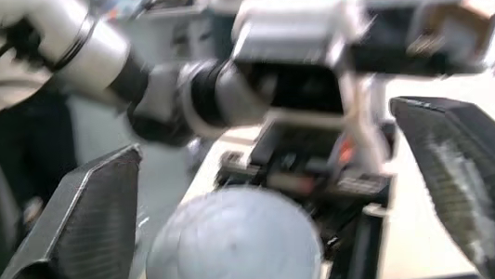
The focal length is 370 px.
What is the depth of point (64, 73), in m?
0.285
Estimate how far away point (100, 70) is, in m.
0.298
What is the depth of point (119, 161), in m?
0.093
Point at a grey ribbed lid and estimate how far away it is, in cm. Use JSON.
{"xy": [238, 239], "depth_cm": 10.3}
